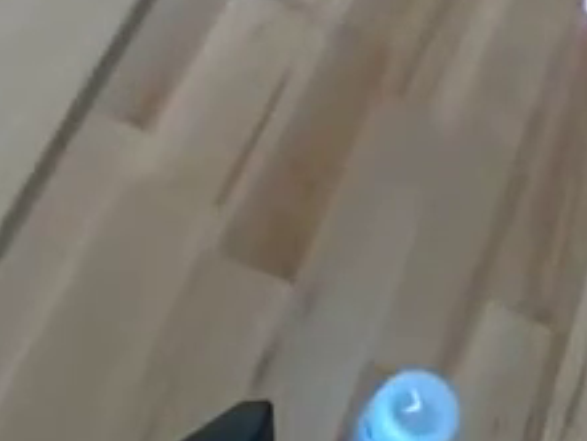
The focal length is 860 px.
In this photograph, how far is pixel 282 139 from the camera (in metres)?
0.432

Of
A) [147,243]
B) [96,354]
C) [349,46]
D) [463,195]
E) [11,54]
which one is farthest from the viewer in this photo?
[349,46]

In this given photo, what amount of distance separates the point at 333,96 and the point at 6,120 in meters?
0.221

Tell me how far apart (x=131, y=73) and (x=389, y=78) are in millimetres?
130

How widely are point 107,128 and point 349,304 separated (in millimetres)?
142

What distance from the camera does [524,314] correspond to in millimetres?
403

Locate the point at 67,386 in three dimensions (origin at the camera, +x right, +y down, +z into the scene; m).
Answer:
(-0.094, 0.070, 0.367)

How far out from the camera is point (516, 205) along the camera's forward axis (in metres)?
0.429

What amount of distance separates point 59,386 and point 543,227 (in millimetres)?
240

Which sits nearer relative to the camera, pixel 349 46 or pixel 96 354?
pixel 96 354

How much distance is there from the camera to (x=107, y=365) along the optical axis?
37.3 cm

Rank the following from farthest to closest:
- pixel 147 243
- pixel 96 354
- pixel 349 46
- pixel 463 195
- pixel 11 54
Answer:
pixel 349 46 > pixel 463 195 > pixel 147 243 > pixel 96 354 > pixel 11 54

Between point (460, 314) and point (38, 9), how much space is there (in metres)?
0.228

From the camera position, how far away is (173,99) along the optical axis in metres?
0.435

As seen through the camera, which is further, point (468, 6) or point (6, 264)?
point (468, 6)

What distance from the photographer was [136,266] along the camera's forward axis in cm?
39.4

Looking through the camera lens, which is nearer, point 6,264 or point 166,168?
point 6,264

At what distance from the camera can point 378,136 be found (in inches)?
17.26

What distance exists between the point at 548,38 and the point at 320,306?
0.210m

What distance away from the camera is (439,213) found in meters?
0.422

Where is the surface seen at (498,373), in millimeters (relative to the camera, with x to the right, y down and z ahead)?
(95, 71, 388)

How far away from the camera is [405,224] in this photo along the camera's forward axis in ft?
1.371

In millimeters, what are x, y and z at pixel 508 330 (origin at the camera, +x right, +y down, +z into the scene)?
(102, 52, 399)
